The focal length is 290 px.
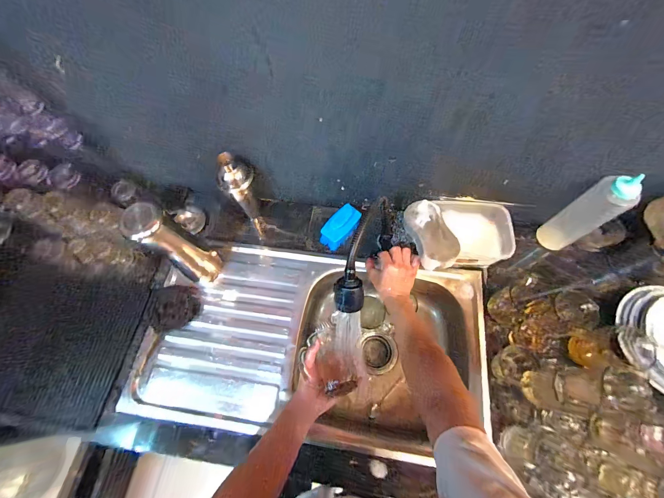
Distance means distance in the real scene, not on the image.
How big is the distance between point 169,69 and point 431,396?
881 millimetres

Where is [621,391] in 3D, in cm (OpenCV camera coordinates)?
(52.2, 25.7, 51.9)

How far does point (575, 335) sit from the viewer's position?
22.48 inches

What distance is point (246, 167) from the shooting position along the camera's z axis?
648mm

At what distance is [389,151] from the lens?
0.69m

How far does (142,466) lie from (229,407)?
3.492 ft

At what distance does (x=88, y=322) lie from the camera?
87.2cm

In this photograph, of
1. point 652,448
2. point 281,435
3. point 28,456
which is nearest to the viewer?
point 281,435

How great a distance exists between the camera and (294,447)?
484mm

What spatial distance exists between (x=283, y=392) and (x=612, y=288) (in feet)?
2.65

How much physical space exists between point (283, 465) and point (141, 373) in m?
0.37

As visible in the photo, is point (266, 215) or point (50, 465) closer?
point (266, 215)

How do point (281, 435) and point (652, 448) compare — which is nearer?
point (281, 435)

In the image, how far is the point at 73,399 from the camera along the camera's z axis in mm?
873

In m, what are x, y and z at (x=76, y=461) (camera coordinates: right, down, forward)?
(-0.884, 0.734, 0.994)

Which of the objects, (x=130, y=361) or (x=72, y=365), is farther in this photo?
(x=72, y=365)

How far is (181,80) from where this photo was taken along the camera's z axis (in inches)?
27.84

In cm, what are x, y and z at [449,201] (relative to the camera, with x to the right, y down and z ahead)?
(27.9, -11.2, 68.2)

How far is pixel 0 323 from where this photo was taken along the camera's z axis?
27.81 inches

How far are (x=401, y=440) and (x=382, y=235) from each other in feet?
1.52

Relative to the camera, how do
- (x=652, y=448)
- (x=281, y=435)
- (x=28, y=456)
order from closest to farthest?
(x=281, y=435), (x=652, y=448), (x=28, y=456)

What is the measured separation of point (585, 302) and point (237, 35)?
94.0cm

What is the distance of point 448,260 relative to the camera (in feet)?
1.89
